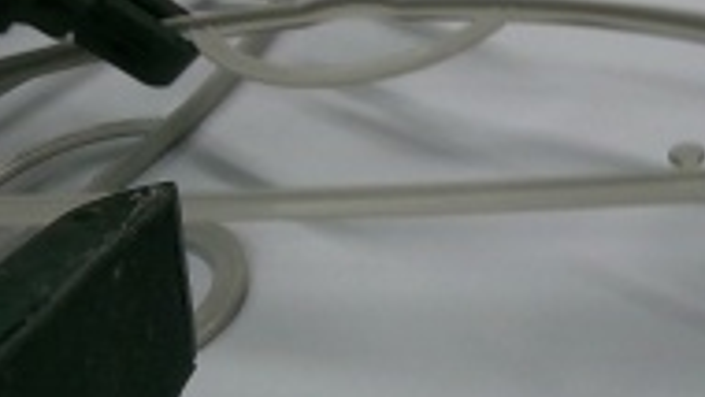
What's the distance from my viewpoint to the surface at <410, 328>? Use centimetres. As far as I can tell, the surface at <410, 328> is 26.2 cm from the camera.
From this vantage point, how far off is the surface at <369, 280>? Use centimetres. The surface at <369, 280> is at a depth of 28.0 cm.
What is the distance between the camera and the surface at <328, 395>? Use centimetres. The camera depth at the surface at <328, 395> is 25.1 cm.
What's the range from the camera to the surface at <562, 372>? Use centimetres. Measured from the camera, the surface at <562, 372> is 23.7 cm away.
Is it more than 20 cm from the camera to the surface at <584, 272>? yep
